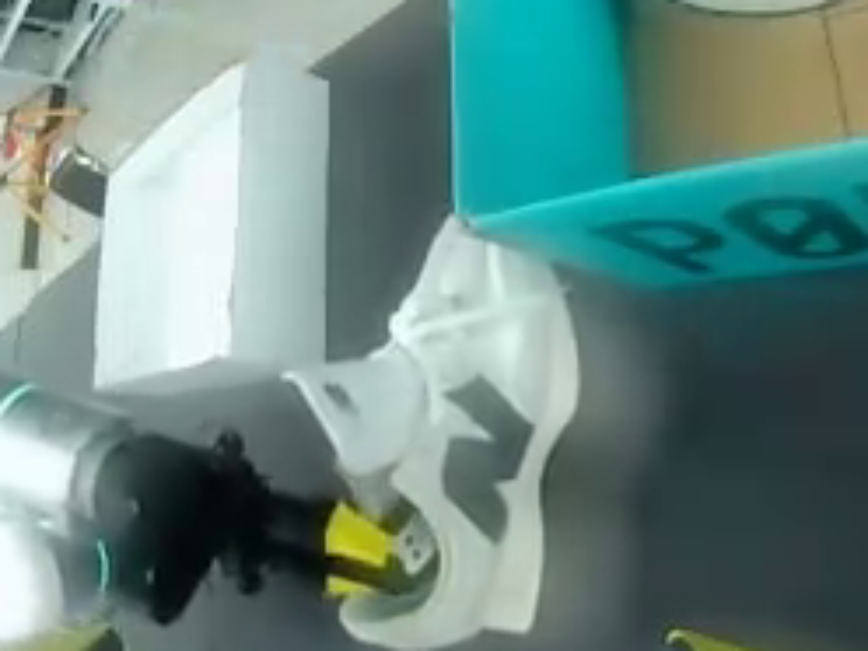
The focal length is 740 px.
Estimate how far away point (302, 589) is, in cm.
68.1
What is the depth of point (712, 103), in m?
0.384
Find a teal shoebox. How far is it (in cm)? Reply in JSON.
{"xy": [554, 176], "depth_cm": 36.7}
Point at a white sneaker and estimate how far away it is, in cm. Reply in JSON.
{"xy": [453, 411], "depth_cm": 43.2}
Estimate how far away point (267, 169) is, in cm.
64.2
